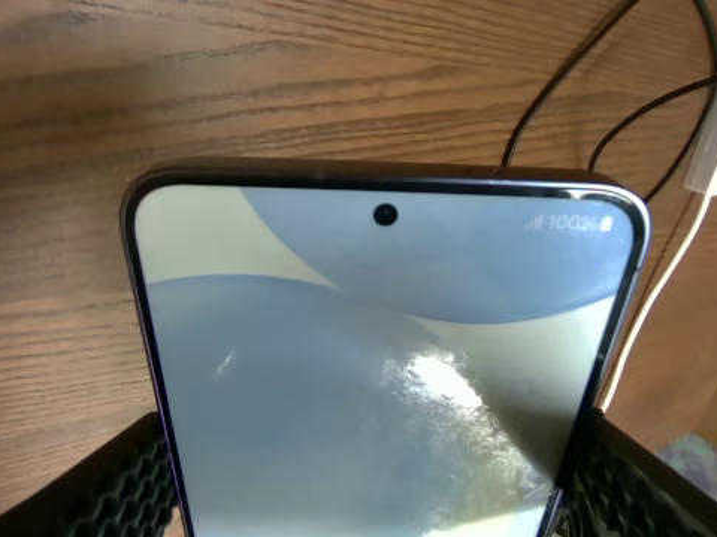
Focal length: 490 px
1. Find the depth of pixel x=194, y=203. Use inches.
Approx. 2.5 in.
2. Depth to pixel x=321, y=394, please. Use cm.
Approx. 8.0 cm.
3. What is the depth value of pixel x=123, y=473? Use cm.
Approx. 7.5 cm.
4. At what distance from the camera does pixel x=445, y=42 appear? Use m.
Approx. 0.264 m.
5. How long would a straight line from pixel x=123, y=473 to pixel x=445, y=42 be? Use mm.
Approx. 259 mm.
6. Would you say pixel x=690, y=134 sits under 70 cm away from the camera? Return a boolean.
True
